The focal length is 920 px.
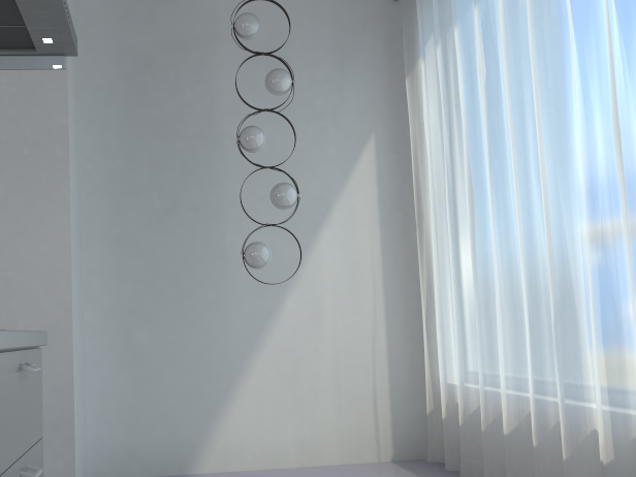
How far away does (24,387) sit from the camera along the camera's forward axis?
3131 millimetres

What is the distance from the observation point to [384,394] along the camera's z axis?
5962mm

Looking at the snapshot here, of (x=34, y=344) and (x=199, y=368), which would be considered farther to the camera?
(x=199, y=368)

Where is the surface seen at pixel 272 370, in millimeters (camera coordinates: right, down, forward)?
(-295, 840, 5855)

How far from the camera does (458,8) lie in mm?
4938

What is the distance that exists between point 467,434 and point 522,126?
5.87 ft

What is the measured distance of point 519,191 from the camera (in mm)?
4216

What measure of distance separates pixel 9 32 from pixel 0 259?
1.73m

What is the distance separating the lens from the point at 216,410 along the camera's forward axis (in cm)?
577

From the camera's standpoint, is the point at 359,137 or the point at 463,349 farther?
the point at 359,137

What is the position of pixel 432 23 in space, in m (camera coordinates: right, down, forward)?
(0.68, -1.29, 5.52)

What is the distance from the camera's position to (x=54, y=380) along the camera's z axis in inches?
189

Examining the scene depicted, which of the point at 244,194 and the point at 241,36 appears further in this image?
the point at 244,194

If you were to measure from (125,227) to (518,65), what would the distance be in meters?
2.74

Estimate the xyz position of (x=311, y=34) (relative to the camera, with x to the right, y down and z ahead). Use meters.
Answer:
(-0.05, -1.37, 6.13)

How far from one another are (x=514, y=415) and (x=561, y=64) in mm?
1660

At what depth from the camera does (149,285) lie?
227 inches

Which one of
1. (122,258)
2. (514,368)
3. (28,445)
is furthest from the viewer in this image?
(122,258)

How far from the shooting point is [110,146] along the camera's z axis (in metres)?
5.82

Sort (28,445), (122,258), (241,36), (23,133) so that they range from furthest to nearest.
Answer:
(122,258) → (241,36) → (23,133) → (28,445)

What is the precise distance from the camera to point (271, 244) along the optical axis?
19.5 ft

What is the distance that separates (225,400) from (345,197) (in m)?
1.52

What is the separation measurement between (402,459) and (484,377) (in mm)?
1422
